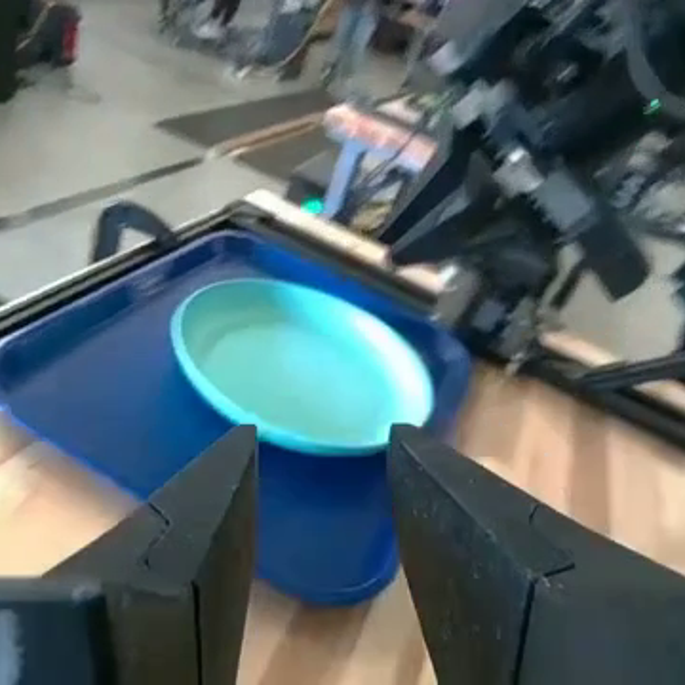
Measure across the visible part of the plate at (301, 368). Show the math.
Real span ≈ 25.3 cm
Edges: (171, 325), (431, 412)
Span in the image = √((431 - 171)² + (412 - 325)²) = 274 px
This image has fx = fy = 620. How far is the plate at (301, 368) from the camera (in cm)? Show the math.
Distance = focal length · real span / span in the image = 620 · 25.3 / 274 = 57.2 cm
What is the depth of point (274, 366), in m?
0.613
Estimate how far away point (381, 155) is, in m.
1.779
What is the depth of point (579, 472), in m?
0.630
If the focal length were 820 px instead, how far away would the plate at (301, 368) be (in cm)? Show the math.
Distance = focal length · real span / span in the image = 820 · 25.3 / 274 = 75.7 cm
